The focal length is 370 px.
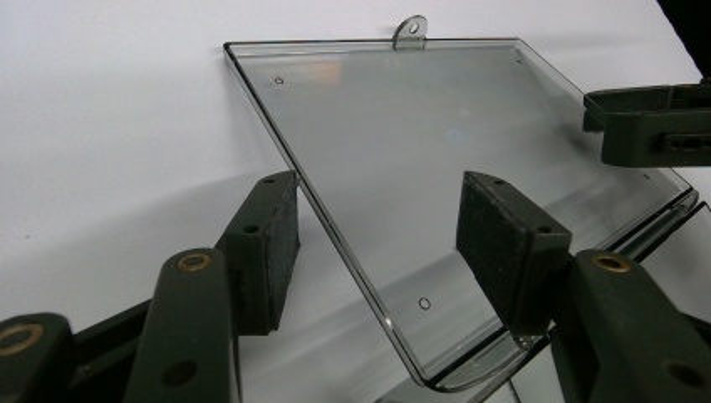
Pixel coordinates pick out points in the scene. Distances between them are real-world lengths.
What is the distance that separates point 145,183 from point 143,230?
0.046ft

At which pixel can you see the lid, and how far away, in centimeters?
(403, 143), 15.6 centimeters

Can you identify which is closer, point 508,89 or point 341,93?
point 341,93

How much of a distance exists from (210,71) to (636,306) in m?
0.133

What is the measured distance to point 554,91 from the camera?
0.229m

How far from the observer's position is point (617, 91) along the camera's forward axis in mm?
198

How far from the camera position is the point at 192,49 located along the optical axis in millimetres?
126

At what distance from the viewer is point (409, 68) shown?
6.86 inches

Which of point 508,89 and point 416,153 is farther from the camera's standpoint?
point 508,89

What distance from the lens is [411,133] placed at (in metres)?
0.160

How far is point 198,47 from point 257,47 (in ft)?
0.070

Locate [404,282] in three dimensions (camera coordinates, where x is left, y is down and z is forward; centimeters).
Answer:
(-1.8, 3.0, 13.3)

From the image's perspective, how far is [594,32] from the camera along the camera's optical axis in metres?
0.294

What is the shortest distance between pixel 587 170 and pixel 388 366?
173 mm

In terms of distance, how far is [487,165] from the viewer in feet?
0.579

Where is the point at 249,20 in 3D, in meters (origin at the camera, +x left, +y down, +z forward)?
(0.041, -0.070, 0.141)

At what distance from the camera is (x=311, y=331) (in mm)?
113
